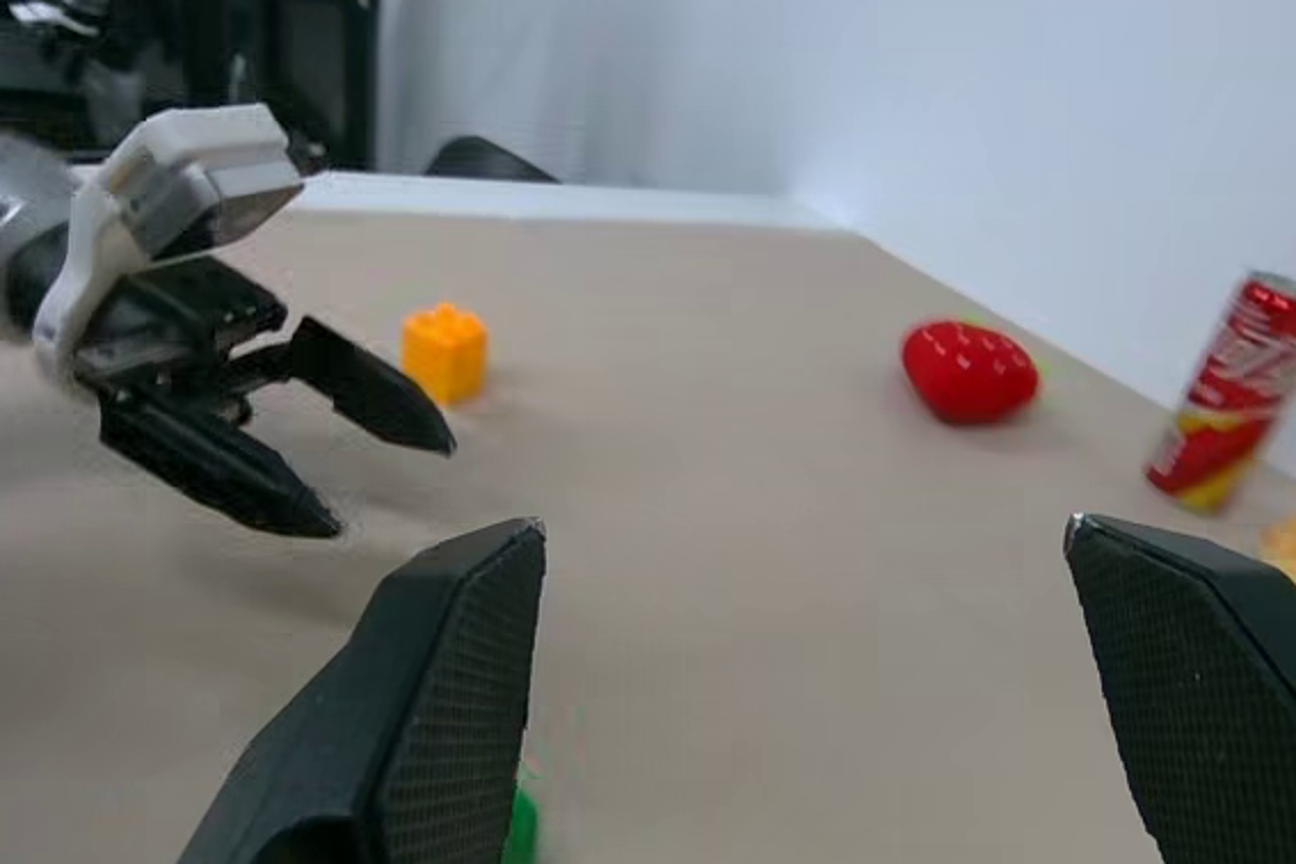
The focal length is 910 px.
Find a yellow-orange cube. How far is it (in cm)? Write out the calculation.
Position in the image: (442, 348)
Endpoints: (401, 355), (488, 355)
Apparent size = 488 − 401 = 87 px
Physical size ≈ 4.2 cm
Depth = focal length × physical size / apparent size = 910 × 4.2 / 87 = 43.9 cm
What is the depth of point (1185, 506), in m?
0.56
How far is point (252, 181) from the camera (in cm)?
27.1
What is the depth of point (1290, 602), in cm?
7.3
